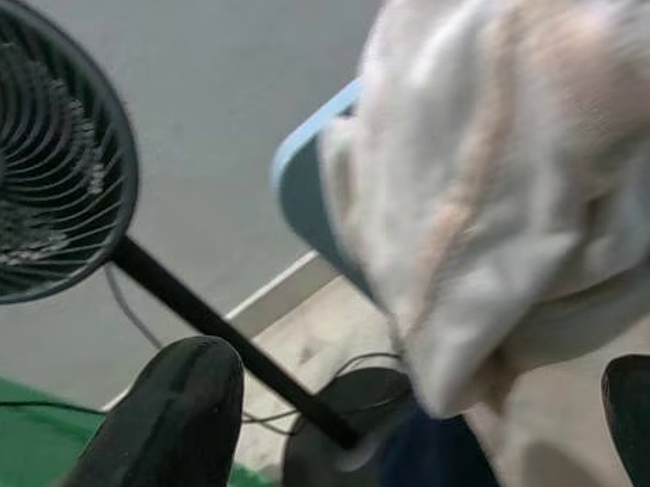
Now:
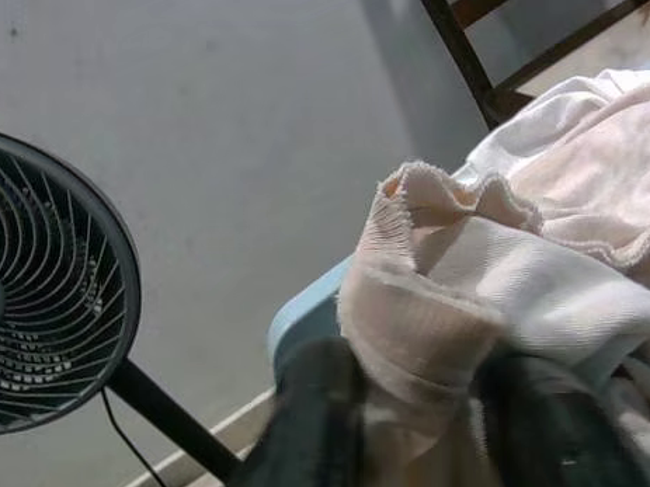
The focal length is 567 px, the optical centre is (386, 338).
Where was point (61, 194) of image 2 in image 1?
[45, 50]
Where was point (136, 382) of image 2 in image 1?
[140, 262]
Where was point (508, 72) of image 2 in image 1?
out of view
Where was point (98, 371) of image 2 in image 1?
[104, 240]
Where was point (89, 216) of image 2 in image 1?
[77, 75]
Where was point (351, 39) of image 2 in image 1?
out of view
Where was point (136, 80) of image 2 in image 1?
out of view
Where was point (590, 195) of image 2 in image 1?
out of view
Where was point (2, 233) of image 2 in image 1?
out of view
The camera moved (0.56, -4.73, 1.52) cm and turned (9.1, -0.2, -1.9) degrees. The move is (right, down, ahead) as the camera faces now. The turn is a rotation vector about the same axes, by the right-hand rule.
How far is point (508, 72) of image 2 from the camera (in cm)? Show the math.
Same point in image 1: out of view, so can't triangulate
Estimated depth ≈ 102.8 cm
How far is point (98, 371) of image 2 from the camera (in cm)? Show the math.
Same point in image 1: (104, 240)
Lens distortion: small
Without the rotation = (104, 240) rotated by (-9.1, 0.2, 1.9) degrees = (113, 322)
Disparity in y = 322 - 371 = -49 px
Pixels from centre = 322 - 338 = -16 px
Depth = (focal length · move down - pixels from centre · move ahead) / disparity = (567 · (-4.73) - (-16) · 1.52) / (-49) = (-2681.91 - (-24.32)) / (-49) = -2657.59 / (-49) = 54.2 cm
